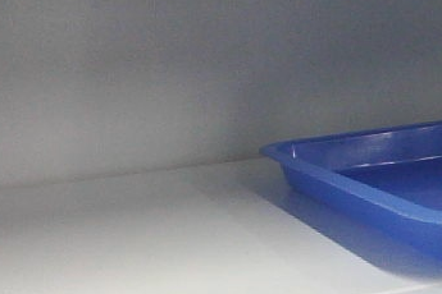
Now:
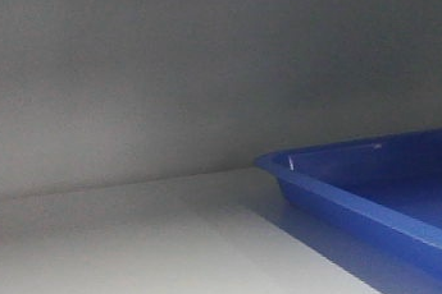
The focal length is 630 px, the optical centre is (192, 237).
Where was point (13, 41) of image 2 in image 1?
[42, 41]
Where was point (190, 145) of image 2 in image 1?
[203, 136]
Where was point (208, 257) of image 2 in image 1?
[216, 233]
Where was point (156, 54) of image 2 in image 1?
[172, 52]
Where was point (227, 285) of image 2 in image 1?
[232, 255]
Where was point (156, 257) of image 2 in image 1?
[171, 233]
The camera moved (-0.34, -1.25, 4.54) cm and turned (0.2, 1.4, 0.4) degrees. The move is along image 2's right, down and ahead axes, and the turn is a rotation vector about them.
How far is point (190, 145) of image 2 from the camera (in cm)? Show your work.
Match in image 1: (203, 136)
Lens distortion: small
Corrected for the turn = (203, 136) rotated by (-0.2, -1.4, -0.4) degrees = (187, 138)
Disparity in y = 138 - 145 = -7 px, too small to triangulate
Depth: about 57.5 cm
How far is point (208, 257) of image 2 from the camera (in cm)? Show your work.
Match in image 1: (216, 233)
Lens distortion: small
Corrected for the turn = (216, 233) rotated by (-0.2, -1.4, -0.4) degrees = (201, 235)
Disparity in y = 235 - 257 = -22 px
Pixels from centre = 235 - 237 = -2 px
Depth = (focal length * move down - pixels from centre * move ahead) / disparity = (630 * (-1.25) - (-2) * 4.54) / (-22) = (-787.5 - (-9.08)) / (-22) = -778.42 / (-22) = 35.4 cm
